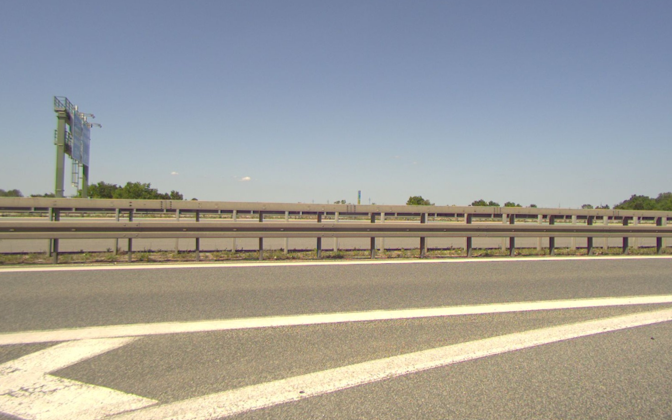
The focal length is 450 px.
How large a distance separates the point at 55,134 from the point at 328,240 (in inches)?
1422

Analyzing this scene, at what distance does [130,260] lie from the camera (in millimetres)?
8611

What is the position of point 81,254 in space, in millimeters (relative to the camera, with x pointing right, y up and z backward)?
(-5348, -904, -9303)

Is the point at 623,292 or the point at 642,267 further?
the point at 642,267

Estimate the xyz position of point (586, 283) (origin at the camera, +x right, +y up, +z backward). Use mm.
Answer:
(4026, -1130, -7459)

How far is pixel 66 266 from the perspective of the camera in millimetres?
7460

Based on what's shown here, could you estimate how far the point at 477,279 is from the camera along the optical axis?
7479 millimetres

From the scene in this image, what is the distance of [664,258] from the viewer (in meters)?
11.1

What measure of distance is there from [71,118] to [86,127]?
10.2 m

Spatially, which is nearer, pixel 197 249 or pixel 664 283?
pixel 664 283

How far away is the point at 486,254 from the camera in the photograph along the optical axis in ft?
34.9

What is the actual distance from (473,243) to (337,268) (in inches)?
340

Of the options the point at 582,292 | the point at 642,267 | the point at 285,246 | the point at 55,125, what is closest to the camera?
the point at 582,292

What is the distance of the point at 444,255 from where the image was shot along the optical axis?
10.3 m

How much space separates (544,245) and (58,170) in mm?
40756

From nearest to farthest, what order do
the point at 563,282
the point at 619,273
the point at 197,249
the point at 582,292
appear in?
the point at 582,292 → the point at 563,282 → the point at 619,273 → the point at 197,249

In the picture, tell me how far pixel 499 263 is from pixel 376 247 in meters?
3.84

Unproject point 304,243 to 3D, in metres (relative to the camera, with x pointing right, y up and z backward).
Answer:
(-0.95, -0.98, -13.65)

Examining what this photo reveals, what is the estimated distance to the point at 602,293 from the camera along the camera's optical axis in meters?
6.67

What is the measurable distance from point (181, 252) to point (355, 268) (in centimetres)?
439

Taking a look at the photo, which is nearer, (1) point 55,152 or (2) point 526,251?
(2) point 526,251

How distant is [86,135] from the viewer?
51.0 meters

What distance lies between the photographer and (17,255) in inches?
357
